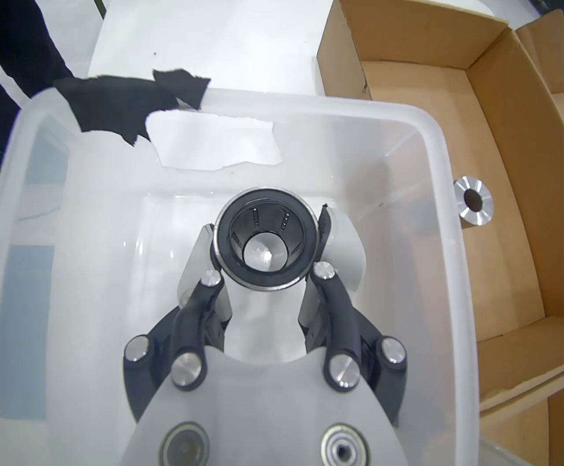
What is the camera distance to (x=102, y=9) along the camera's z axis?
2.194 ft

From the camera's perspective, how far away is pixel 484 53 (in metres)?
0.215

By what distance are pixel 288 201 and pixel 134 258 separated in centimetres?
13.7

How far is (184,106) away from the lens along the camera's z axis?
0.094 meters

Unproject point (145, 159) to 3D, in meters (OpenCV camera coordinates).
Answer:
(-0.083, -0.042, 0.134)

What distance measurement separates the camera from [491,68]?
21.2 centimetres

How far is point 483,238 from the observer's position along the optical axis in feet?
0.634

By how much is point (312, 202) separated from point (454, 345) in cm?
13.3

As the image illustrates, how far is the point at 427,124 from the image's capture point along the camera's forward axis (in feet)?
0.321

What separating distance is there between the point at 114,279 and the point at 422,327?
20.6cm

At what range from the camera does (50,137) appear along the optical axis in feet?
0.315

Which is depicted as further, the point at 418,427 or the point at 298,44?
the point at 298,44

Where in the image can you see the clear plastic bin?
(441,145)

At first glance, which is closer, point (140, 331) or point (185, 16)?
point (140, 331)

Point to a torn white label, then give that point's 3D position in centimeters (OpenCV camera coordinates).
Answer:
(216, 142), at (-5.4, -7.7, 19.4)

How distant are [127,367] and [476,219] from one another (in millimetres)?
213

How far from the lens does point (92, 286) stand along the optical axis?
0.153 meters

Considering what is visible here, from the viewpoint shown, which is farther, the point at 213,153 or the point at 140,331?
the point at 213,153

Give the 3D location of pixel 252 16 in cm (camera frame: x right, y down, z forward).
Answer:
(-2.5, -24.5, 23.4)
